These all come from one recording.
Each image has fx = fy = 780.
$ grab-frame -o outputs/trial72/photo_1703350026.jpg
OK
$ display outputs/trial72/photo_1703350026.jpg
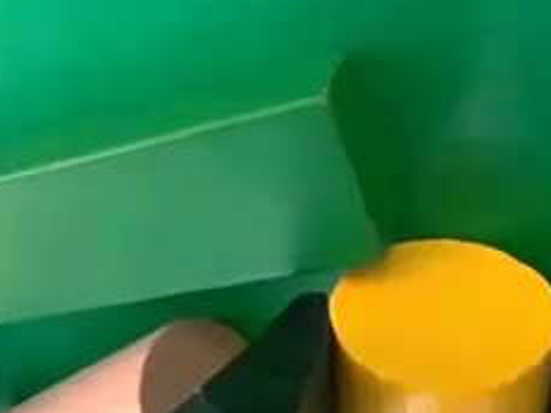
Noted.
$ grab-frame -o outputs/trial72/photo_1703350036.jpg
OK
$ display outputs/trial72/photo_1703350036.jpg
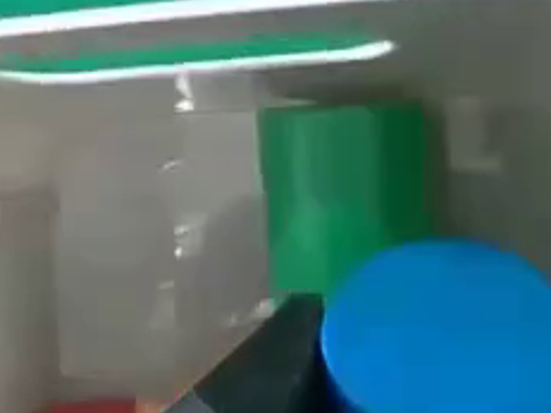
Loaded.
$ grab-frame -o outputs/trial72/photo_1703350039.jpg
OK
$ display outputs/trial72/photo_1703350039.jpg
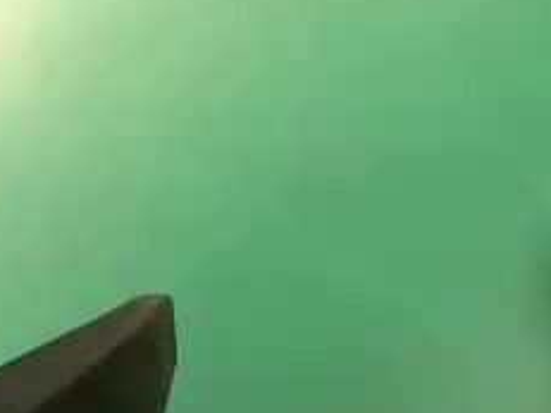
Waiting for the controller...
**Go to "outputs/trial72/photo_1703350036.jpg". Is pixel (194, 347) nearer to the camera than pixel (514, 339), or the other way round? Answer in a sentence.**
From the camera's viewpoint, the closer of pixel (514, 339) and pixel (194, 347) is pixel (514, 339).

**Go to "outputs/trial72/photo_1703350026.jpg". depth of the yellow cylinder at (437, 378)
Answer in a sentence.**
The z-distance from the camera to the yellow cylinder at (437, 378) is 3.3 in.

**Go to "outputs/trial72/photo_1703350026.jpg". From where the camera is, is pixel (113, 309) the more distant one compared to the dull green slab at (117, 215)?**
yep

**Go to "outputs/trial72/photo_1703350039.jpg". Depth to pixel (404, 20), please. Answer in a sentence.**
The distance between the lens and pixel (404, 20) is 8.0 in.

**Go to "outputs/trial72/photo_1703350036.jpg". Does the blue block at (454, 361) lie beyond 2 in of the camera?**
yep

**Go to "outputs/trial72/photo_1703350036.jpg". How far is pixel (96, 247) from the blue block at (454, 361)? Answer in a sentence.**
distance from pixel (96, 247) to the blue block at (454, 361) is roughly 4.3 in

